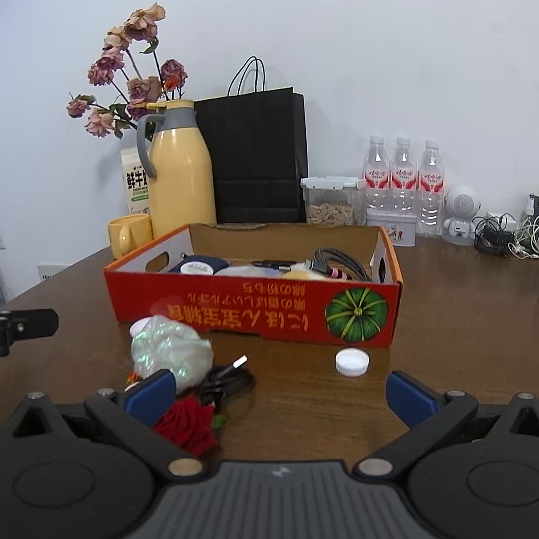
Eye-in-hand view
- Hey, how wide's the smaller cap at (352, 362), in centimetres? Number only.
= 3.1
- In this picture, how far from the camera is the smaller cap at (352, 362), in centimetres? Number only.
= 27.7
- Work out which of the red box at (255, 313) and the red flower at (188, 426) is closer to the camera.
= red flower
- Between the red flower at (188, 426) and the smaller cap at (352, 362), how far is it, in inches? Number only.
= 6.0
